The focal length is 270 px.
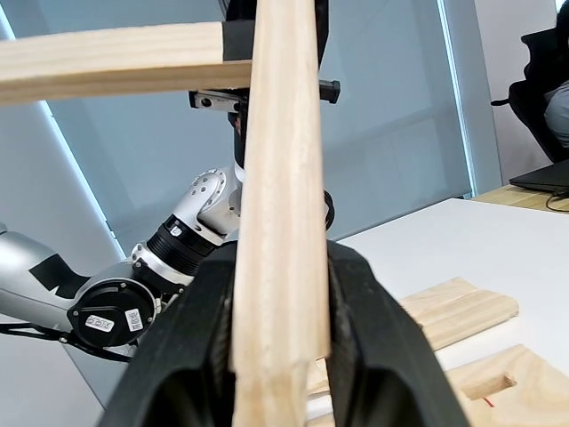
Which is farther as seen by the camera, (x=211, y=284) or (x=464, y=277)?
(x=464, y=277)

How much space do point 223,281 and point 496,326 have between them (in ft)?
1.08

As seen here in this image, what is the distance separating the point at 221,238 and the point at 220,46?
20.0 centimetres

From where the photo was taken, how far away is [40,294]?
11.31 inches

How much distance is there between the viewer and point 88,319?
0.909ft

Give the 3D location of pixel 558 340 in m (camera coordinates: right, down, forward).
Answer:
(0.251, 0.102, 0.242)

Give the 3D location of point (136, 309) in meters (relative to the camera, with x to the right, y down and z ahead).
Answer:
(-0.154, 0.083, 0.281)

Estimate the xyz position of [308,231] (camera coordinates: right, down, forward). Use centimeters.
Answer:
(0.7, 0.1, 7.7)

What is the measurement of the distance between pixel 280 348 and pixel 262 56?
0.319 ft

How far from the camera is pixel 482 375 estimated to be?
21.3cm

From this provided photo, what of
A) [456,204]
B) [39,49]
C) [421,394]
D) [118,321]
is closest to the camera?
[421,394]

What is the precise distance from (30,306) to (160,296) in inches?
5.33

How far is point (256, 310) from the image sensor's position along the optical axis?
0.232 feet

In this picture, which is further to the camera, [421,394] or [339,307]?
[339,307]

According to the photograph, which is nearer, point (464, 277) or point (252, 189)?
point (252, 189)

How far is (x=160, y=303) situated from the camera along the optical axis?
0.30 meters

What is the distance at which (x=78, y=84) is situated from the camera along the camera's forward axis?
132mm

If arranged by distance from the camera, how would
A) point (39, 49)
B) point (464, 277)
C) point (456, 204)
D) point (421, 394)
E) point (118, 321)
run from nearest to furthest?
point (421, 394)
point (39, 49)
point (118, 321)
point (464, 277)
point (456, 204)

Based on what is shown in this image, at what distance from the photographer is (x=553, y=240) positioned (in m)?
0.38

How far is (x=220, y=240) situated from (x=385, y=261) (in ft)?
1.06

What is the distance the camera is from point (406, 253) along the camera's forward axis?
1.620 feet

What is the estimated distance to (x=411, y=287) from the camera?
392 millimetres

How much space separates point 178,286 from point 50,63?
0.23m
